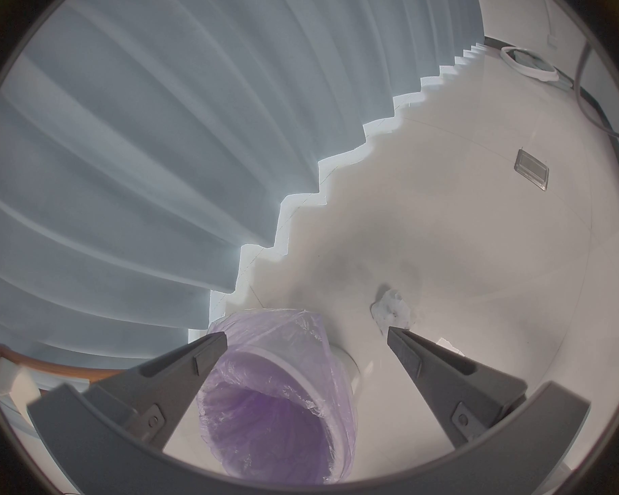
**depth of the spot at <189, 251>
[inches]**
15.4

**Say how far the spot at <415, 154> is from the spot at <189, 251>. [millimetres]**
668

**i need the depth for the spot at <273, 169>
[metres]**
0.445

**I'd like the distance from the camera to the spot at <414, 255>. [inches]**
14.2

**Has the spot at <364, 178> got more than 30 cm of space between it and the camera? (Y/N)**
Y.

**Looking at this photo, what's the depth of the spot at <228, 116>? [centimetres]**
28.0

